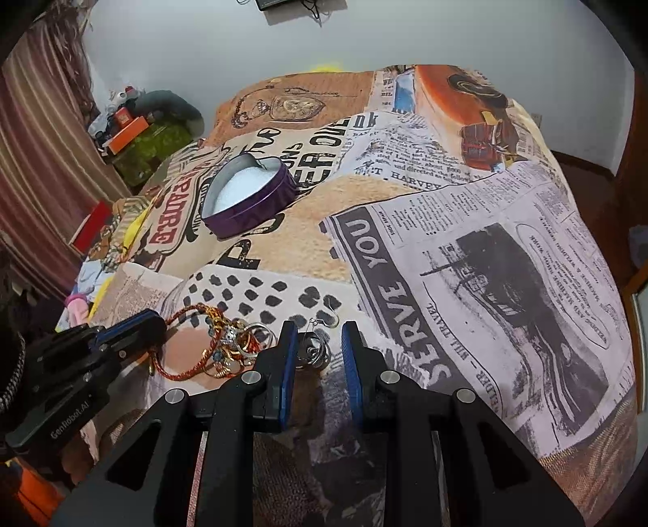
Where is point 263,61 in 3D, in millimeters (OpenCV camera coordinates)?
(-324, -1128, 1032)

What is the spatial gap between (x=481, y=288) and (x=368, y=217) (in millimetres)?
96

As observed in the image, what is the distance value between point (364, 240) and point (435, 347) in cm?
8.7

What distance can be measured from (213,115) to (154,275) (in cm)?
160.5

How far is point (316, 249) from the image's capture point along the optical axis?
0.559ft

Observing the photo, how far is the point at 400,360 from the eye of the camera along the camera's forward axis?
0.114m

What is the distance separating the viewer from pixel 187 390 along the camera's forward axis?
0.115 m

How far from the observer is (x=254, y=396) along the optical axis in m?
0.069

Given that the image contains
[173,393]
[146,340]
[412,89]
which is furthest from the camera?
[412,89]

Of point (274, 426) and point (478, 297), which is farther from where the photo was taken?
point (478, 297)

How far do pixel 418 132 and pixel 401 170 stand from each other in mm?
143

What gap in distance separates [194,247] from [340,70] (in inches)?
50.98

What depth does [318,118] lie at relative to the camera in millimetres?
454

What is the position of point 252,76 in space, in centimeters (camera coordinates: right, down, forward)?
(-40.5, -109.0, 111.7)

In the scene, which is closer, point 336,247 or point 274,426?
point 274,426

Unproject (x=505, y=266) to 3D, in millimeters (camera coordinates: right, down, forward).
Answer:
(136, 1, 151)

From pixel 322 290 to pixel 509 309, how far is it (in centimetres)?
12.3

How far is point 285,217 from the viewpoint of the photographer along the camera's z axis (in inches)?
7.77

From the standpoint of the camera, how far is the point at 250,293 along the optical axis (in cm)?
15.9

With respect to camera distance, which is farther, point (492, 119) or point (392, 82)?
point (392, 82)

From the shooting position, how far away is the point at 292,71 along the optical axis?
1.078 metres

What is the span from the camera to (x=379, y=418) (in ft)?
0.214

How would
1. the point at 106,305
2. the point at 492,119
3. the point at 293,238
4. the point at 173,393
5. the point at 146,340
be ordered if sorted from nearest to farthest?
the point at 173,393
the point at 146,340
the point at 293,238
the point at 106,305
the point at 492,119
